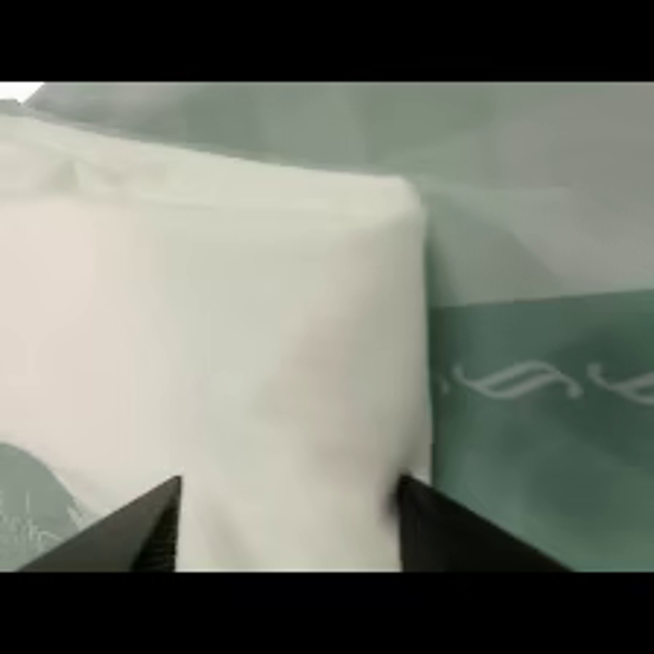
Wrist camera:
How far is point x=637, y=328 from where the picture was taken? Reply in plain English. Along the camera's viewing axis, point x=637, y=328 is 127 mm out.
is point x=544, y=258 closer than 200 mm to the camera
(yes/no) yes
In this picture, how far from the camera is point x=465, y=448? Reply in plain English. The depth at point x=465, y=448 is 167 mm.
Along the viewing direction, how far away is point x=544, y=427? Reply in plain English. The depth of point x=544, y=427 is 149 mm.
Along the viewing direction, how far away is point x=465, y=258? Reply in plain English. From where the picture was taken, point x=465, y=258 is about 154 mm away.
what is distance of point x=602, y=524 to the camera
Reply in plain English. Point x=602, y=524 is at a depth of 143 mm.
Need depth of point x=506, y=156 from the camera. Reply in plain English. Point x=506, y=156 appears at a camera distance of 140 mm.
